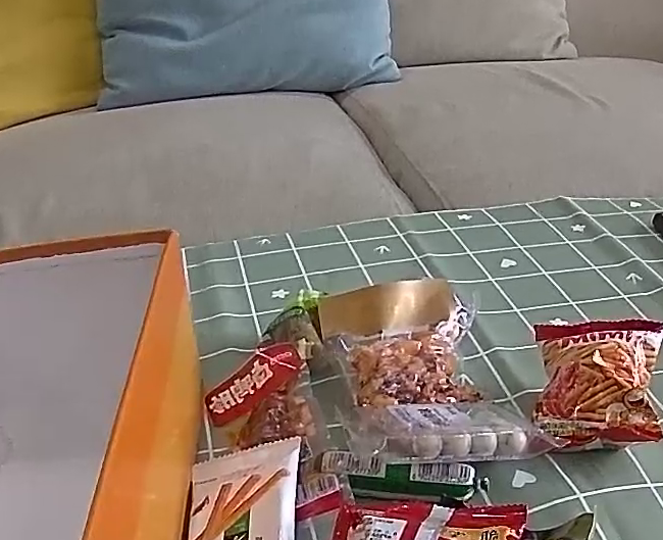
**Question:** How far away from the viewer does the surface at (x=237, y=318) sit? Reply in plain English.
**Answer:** From where the picture was taken, the surface at (x=237, y=318) is about 0.558 meters away.

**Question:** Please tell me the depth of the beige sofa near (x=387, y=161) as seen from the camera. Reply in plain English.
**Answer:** The picture puts the beige sofa near (x=387, y=161) at a depth of 0.897 meters.

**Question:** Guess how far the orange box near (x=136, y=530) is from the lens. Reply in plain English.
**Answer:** The picture puts the orange box near (x=136, y=530) at a depth of 0.277 meters.

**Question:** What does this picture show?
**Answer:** It shows a pile of packaged snacks and an open orange box on a cloth-covered table in front of a sofa.

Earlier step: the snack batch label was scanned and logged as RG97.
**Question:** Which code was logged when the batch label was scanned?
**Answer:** The logged code was RG97.

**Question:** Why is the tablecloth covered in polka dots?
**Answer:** It isn't; the tablecloth has a white grid with small shapes such as hearts.

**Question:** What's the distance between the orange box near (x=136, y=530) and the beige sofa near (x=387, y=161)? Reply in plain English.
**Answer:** distance from the orange box near (x=136, y=530) to the beige sofa near (x=387, y=161) is roughly 0.676 meters

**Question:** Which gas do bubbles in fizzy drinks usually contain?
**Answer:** They usually contain carbon dioxide.

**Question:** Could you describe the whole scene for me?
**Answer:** A table covered with a green cloth with a white grid pattern holds an assortment of packaged snacks, with an open orange box at the left. Behind the table is a greyish-beige sofa with a blue cushion and a yellow one on it.

